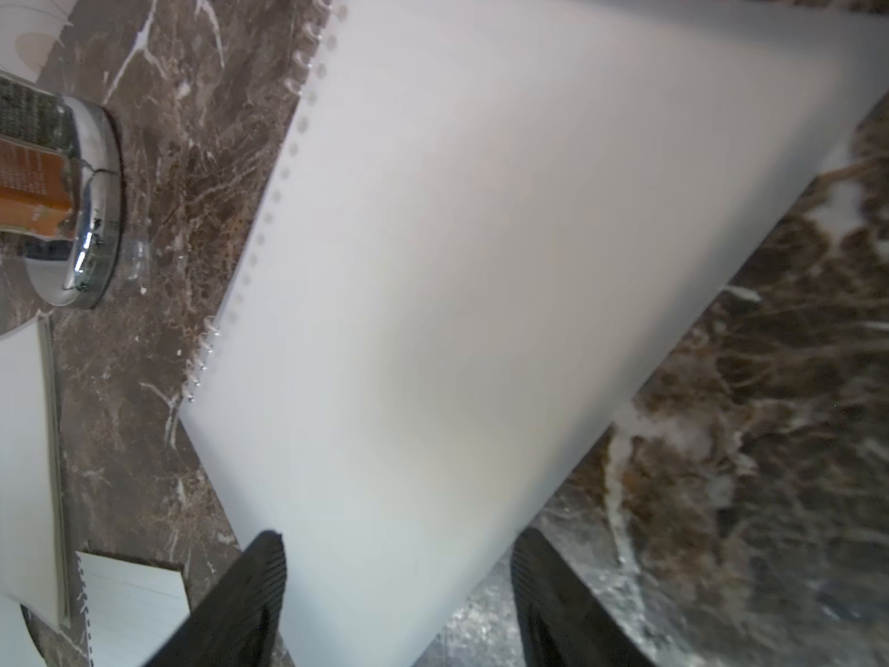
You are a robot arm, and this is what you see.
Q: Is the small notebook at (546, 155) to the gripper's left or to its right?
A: right
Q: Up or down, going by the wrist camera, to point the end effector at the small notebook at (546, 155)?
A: up
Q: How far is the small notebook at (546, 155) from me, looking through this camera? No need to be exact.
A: approx. 112 mm
